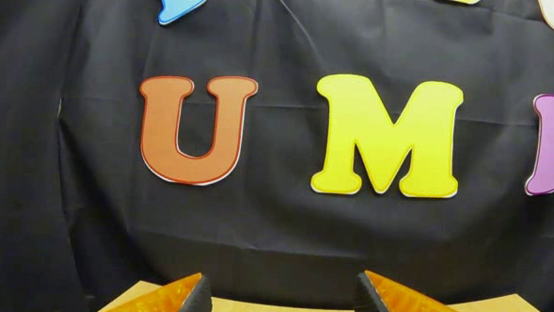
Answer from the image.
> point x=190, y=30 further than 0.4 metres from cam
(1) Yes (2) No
1
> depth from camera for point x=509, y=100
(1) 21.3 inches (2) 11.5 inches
1
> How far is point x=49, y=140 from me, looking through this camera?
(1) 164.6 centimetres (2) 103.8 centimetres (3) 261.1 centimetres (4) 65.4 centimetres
4
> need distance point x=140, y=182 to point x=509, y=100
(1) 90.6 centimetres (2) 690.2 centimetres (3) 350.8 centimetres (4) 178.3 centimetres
1
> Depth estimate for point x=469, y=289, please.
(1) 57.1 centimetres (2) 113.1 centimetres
1
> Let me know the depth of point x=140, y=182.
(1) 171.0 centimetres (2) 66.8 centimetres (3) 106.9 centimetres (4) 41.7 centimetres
2
